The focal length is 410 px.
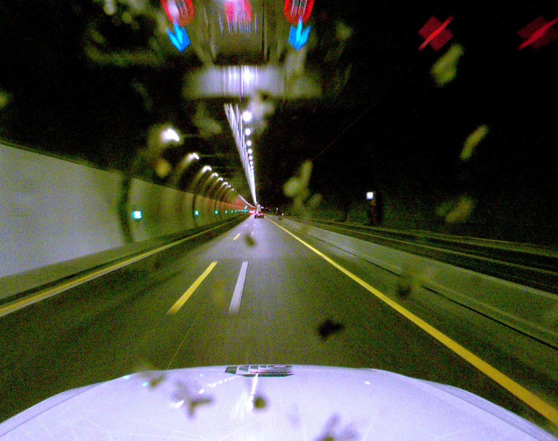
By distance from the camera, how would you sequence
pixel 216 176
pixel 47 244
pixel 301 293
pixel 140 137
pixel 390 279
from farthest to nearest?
pixel 216 176 > pixel 140 137 > pixel 47 244 > pixel 390 279 > pixel 301 293

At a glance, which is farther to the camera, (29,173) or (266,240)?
(266,240)

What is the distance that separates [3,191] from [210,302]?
20.5ft

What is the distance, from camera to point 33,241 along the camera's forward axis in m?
10.4

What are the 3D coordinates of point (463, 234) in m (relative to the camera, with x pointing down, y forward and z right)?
(0.69, 22.00, 9.50)

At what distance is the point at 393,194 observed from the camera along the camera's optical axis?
32.8 meters

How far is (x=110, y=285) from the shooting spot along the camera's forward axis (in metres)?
8.46

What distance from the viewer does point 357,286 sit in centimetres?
832

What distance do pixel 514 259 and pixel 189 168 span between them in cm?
2208

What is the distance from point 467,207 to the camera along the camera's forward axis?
21941mm

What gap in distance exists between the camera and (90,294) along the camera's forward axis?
747 centimetres

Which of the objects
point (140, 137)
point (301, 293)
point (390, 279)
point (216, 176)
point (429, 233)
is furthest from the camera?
point (216, 176)

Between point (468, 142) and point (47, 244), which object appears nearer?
point (47, 244)

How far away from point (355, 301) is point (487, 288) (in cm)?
193

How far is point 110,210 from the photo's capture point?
16401 mm

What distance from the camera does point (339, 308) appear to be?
6.51 metres

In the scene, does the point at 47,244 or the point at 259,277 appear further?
the point at 47,244

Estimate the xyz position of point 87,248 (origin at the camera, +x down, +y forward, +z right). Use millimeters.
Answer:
(917, 13546, -6539)

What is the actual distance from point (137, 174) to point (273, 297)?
46.3ft

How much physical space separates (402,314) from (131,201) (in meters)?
15.9

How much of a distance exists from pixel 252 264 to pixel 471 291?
257 inches

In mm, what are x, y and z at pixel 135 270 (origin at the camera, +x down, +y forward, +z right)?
(1287, 10561, -3797)

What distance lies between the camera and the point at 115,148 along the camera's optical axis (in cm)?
1538
